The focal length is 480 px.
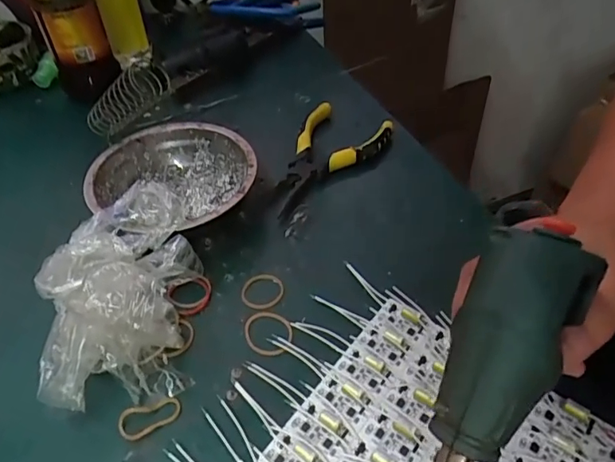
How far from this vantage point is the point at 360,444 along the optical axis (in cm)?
26.5

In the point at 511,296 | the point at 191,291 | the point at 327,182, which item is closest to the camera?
the point at 511,296

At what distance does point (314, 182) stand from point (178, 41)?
310 mm

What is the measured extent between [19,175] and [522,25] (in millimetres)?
731

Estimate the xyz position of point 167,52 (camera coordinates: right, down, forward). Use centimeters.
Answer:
(-17.6, -22.5, 60.4)

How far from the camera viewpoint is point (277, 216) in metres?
0.38

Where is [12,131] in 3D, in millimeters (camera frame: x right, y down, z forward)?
(-332, -111, 541)

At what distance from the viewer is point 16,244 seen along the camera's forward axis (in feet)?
2.19

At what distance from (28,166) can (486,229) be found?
1.723 feet

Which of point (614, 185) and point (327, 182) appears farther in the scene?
point (327, 182)

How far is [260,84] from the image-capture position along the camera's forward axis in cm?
48.2

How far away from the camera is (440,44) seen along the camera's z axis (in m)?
0.75

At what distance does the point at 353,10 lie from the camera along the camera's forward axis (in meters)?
0.53

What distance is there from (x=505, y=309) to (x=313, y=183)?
0.24 meters

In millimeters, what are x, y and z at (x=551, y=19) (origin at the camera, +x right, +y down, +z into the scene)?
(383, -332, 755)

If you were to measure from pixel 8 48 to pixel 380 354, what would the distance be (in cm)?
47.2

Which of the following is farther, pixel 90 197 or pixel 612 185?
pixel 90 197

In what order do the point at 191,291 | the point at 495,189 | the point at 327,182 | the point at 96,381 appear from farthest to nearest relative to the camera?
the point at 495,189, the point at 327,182, the point at 191,291, the point at 96,381

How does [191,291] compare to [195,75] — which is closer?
[191,291]

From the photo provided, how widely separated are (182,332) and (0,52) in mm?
375

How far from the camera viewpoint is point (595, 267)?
17.9 centimetres

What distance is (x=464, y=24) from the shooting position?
700 millimetres

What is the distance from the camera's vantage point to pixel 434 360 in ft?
0.97
